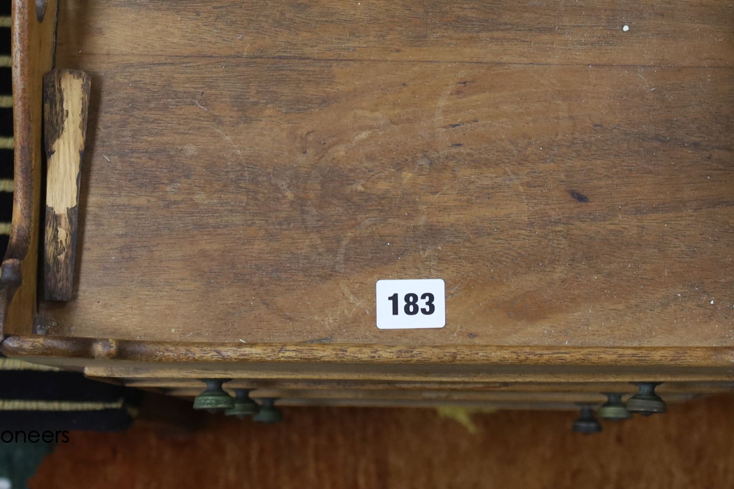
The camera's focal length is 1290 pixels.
**How long is the damaged wood corner at its longest point? [cm]**
12.8 cm.

**The wooden frame edge at 460,360 is how far from the damaged wood corner at 62,176? [cm]**
24.3 cm.

**Range to the wooden frame edge at 460,360? [cm]**
68.6 cm.

**Give the depth of the damaged wood corner relative to the camera. [cm]**
72.1 cm.

